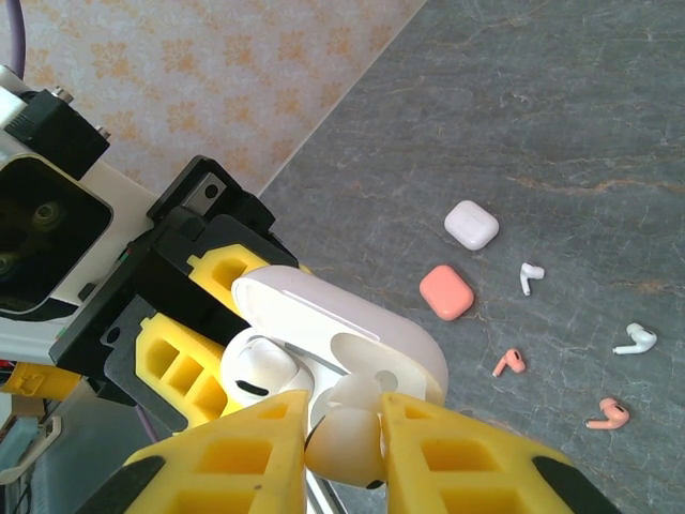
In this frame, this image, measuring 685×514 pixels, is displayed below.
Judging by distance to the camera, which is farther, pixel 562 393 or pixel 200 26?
pixel 200 26

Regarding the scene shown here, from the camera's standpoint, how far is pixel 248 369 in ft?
0.386

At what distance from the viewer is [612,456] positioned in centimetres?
32.9

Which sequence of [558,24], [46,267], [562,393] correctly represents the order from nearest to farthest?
[46,267] → [562,393] → [558,24]

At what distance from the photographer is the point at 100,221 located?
14.4 cm

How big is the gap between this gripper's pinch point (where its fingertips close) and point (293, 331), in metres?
0.029

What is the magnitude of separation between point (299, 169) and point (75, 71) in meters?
0.346

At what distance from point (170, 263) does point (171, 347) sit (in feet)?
0.123

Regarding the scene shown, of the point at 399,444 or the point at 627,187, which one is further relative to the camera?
the point at 627,187

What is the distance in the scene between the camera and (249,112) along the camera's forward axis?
2.444ft

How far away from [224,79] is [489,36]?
42.0 cm

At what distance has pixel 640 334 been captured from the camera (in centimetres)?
34.3

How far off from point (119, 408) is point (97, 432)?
2.36 inches

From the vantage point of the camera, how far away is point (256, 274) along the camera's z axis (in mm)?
110

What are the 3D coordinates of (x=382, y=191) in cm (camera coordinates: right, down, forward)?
(5.0, -8.7, 58.6)

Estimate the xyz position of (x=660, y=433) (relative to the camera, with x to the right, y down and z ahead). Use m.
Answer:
(0.242, 0.138, 0.320)

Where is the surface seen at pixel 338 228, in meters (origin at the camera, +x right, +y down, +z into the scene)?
(-0.012, -0.036, 0.603)

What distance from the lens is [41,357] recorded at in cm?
41.7

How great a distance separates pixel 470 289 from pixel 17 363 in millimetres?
778

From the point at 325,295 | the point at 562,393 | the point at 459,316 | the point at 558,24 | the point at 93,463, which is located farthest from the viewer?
the point at 93,463

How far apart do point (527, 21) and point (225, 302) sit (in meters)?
0.622

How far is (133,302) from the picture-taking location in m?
0.148

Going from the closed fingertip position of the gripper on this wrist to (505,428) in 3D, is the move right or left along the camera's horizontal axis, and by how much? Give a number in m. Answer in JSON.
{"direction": "right", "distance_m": 0.145}

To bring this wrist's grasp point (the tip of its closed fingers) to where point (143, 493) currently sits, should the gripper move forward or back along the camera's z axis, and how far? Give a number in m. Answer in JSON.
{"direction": "back", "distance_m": 0.038}

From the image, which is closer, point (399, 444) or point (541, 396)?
point (399, 444)

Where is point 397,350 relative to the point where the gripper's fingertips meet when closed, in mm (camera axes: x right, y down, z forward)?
(13, -10, 15)

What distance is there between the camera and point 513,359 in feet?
1.277
